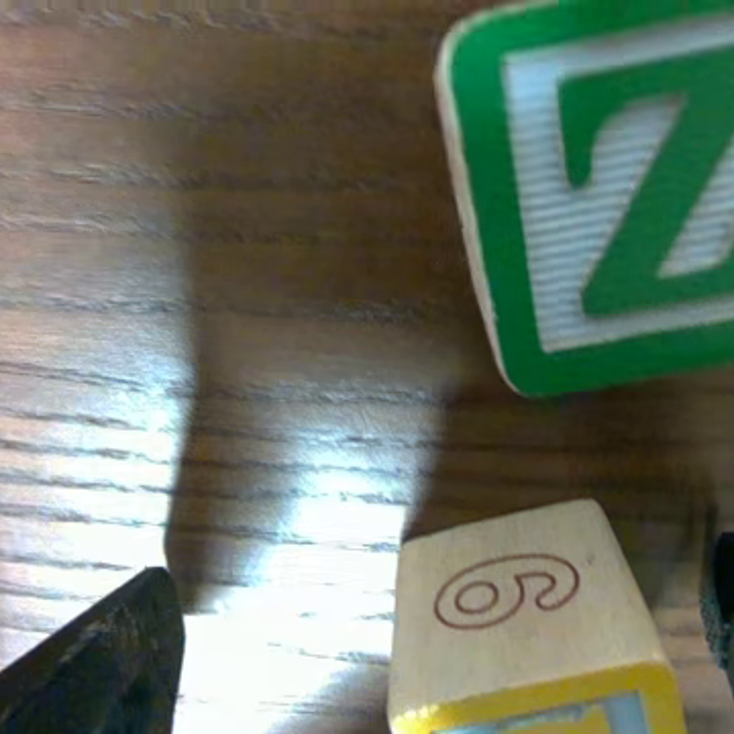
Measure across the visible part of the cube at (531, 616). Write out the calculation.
Actual size ≈ 2.9 cm
Endpoints: (396, 616), (649, 616)
Size in the image = 649 - 396 = 253 px
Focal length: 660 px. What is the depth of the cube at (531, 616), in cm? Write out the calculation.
Depth = focal length · actual size / size in the image = 660 · 2.9 / 253 = 7.6 cm
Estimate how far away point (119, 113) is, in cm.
7.6
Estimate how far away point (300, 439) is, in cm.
9.1
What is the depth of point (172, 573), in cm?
9.9
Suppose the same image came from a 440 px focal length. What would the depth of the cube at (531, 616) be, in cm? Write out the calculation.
Depth = focal length · actual size / size in the image = 440 · 2.9 / 253 = 5.0 cm
